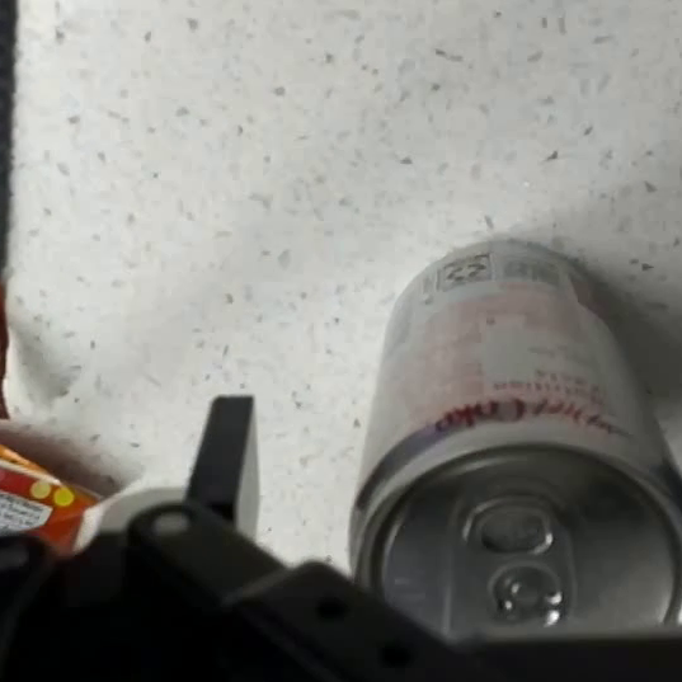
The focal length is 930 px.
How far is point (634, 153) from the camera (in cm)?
21.1
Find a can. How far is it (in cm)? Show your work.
Pixel: (514, 384)
Edge pixels: (364, 446), (659, 427)
Size in pixels = √((659 - 364)² + (446 - 427)²) = 296 px
Actual size ≈ 4.7 cm
Depth = focal length × actual size / size in pixels = 930 × 4.7 / 296 = 14.8 cm
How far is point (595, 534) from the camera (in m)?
0.137
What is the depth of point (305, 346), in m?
0.238
